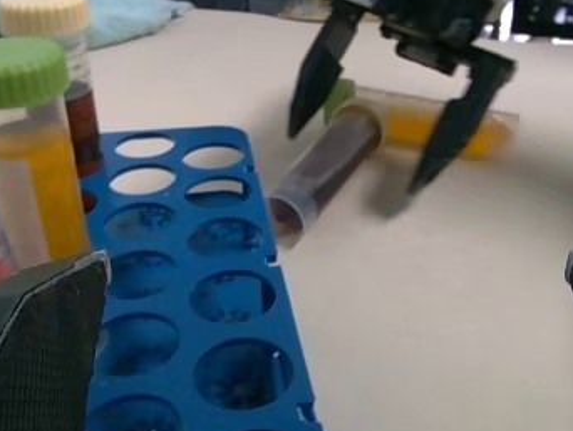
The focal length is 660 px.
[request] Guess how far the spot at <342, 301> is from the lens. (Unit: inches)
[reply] 11.0
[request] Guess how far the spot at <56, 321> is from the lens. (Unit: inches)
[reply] 3.2
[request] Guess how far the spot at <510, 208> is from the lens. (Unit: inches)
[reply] 13.5
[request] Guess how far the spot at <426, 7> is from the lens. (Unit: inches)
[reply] 12.6
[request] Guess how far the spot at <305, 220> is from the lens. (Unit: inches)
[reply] 12.8
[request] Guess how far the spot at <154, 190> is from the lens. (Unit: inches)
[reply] 11.9
